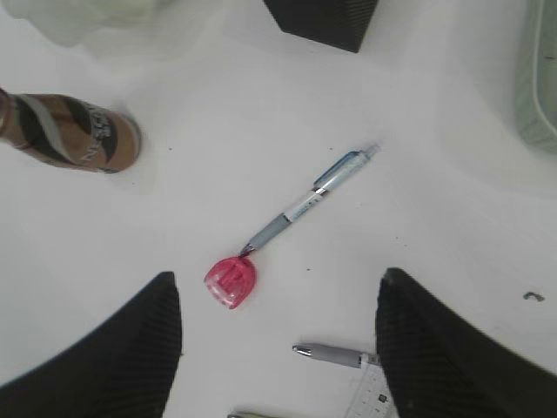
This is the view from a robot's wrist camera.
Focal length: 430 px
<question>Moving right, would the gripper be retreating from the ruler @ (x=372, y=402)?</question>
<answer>No.</answer>
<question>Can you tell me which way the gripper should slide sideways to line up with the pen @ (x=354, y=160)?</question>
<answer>Right.</answer>
